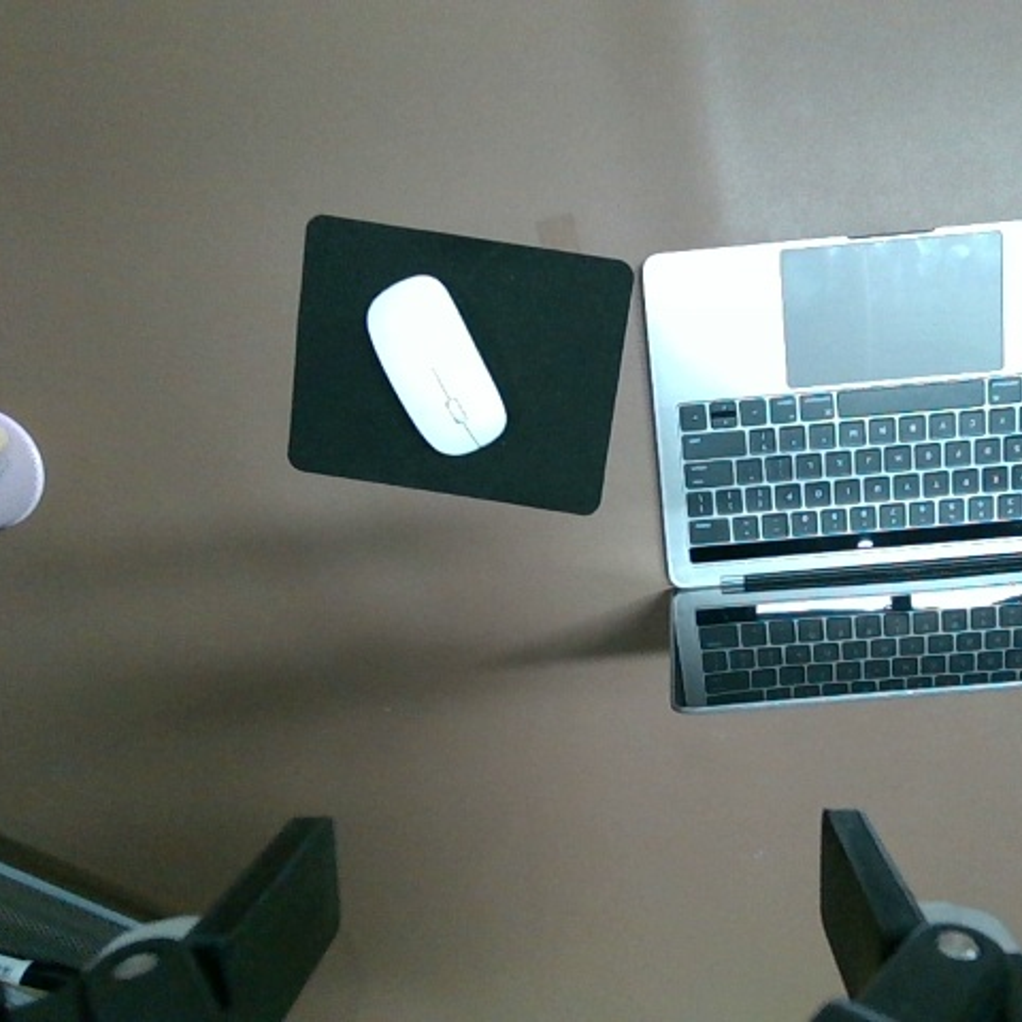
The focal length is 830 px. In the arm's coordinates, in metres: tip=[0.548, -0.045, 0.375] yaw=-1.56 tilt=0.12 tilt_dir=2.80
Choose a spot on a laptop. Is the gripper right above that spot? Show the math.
Laptop: pixel (895, 414)
Spot straight below the gripper: (642, 501)
Error right in the image ≈ 0.160 m
Error up in the image ≈ 0.055 m
Image right, in the arm's axes = (cos(yaw), sin(yaw)) = (cos(-1.56), sin(-1.56)) = (0.011, -1.000)
Image up, in the arm's axes = (-sin(yaw), cos(yaw)) = (1.000, 0.011)
Move = error right * image right + error up * image up = 0.160 * (0.011, -1.000) + 0.055 * (1.000, 0.011) = (0.057, -0.159) m
Goal = tip + move = (0.548, -0.045) + (0.057, -0.159) = (0.605, -0.204) m
Distance to move = sqrt(0.057^2 + (-0.159)^2) = 0.169 m
Lined up (within 0.02 m)? 0.169 >= 0.02, so no
